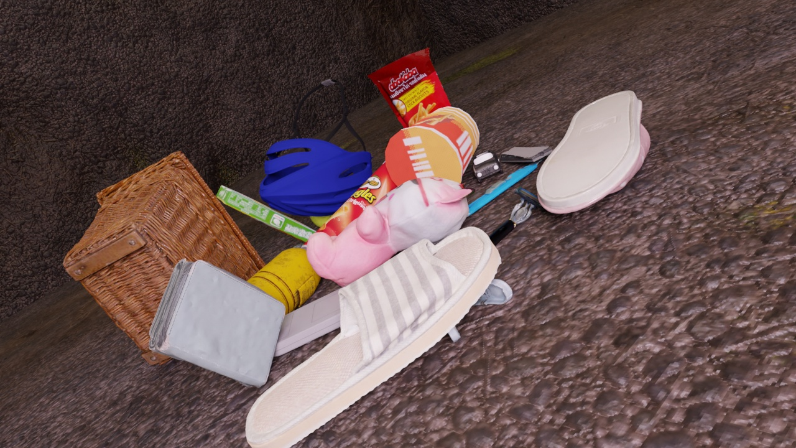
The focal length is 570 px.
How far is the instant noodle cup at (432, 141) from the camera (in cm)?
89.2
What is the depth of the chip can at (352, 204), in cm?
88.1
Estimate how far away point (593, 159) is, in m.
0.623
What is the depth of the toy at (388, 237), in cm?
70.5
